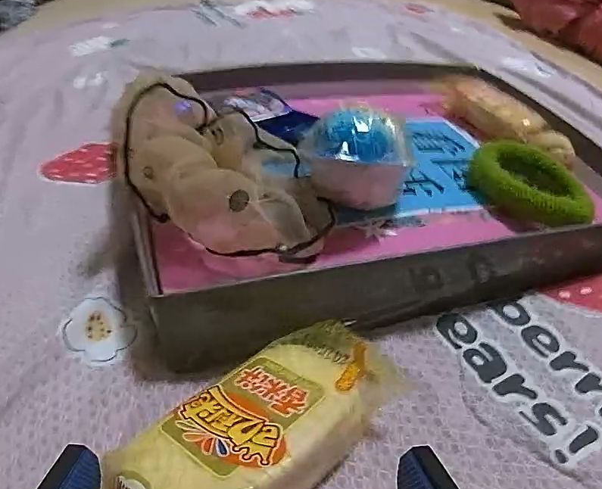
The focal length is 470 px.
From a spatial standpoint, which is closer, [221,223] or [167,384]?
[167,384]

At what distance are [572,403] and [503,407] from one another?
1.24 inches

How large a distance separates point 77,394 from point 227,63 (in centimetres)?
34.3

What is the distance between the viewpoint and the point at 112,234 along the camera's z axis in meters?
0.214

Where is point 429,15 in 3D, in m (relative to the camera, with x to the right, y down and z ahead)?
(0.225, -0.400, 0.717)

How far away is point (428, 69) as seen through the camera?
379mm

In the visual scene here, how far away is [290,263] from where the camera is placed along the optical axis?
0.654ft

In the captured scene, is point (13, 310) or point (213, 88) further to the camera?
point (213, 88)

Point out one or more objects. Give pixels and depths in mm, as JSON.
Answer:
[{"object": "grey box tray", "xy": [382, 281], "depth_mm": 171}, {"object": "yellow wrapped snack cake", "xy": [237, 453], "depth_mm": 107}]

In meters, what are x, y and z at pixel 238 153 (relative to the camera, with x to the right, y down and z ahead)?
(-0.028, -0.044, 0.218)

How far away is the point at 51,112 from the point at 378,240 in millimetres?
281

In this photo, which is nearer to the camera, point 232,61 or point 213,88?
point 213,88

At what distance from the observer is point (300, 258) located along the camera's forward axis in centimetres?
20.0

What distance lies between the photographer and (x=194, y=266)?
0.640 feet

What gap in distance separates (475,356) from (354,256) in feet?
0.228

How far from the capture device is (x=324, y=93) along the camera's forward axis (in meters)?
0.360

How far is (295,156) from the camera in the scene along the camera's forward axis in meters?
0.227

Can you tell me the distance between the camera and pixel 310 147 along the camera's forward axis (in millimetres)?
203
